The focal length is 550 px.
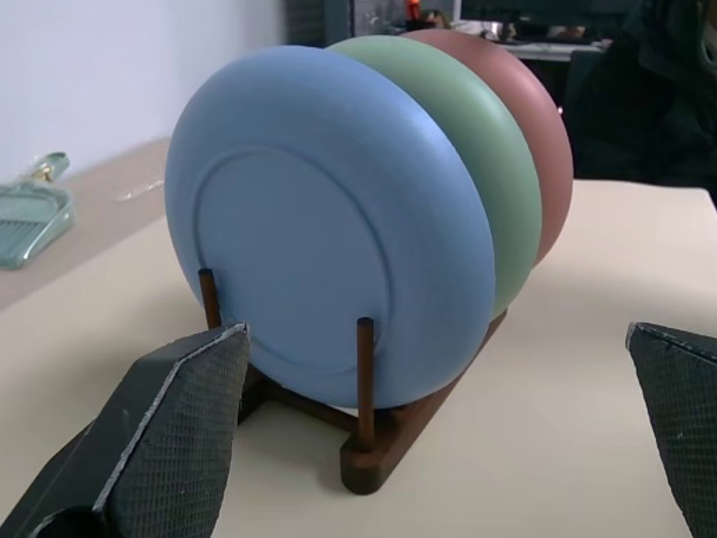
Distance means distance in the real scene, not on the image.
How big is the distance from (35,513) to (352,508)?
0.732ft

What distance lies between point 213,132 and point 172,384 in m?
0.190

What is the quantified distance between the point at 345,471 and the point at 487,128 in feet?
0.585

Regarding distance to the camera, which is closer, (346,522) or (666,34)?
(346,522)

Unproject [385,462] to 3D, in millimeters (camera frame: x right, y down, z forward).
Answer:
(14, 96, 267)

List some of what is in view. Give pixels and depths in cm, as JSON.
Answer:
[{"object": "blue plate", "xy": [335, 224], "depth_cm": 22.9}]

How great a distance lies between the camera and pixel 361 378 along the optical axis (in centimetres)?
25.3

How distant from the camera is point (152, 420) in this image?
0.066 meters

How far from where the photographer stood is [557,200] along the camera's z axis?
324 mm

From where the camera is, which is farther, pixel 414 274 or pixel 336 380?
pixel 336 380

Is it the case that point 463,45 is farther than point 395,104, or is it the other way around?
point 463,45

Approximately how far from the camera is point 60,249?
53.5cm

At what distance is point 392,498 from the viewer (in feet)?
0.860

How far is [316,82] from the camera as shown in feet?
0.720

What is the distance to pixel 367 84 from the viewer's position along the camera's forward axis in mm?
220

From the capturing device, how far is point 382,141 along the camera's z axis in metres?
0.211

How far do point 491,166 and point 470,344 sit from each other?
0.083 metres

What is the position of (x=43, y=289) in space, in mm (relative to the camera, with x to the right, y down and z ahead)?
(-257, 17, 458)
